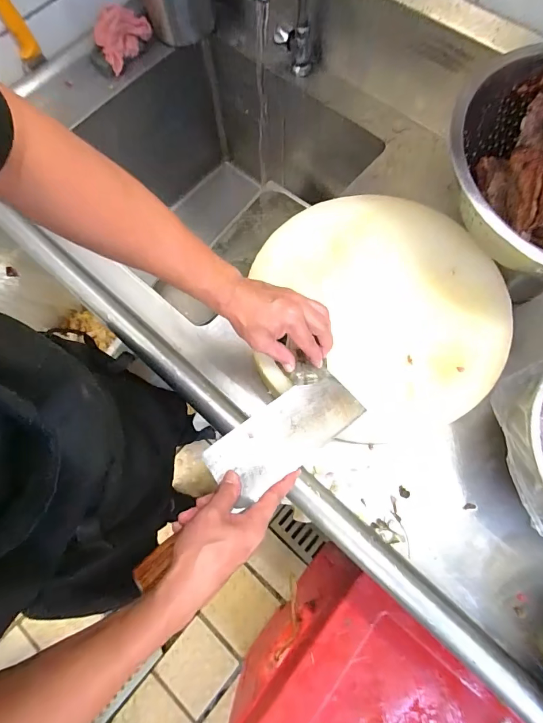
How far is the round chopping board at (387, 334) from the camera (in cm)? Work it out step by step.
Endpoints: (332, 199), (456, 421)
Physical span ≈ 35.6 cm
Apparent span = √((456 − 332)² + (421 − 199)²) = 254 px
Focal length ≈ 380 px
Depth = focal length × physical span ÷ apparent span = 380 × 35.6 ÷ 254 = 53.3 cm
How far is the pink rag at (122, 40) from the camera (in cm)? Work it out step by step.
Endpoints: (117, 5), (117, 77)
Physical span ≈ 14.1 cm
Apparent span = 77 − 5 = 72 px
Depth = focal length × physical span ÷ apparent span = 380 × 14.1 ÷ 72 = 74.4 cm
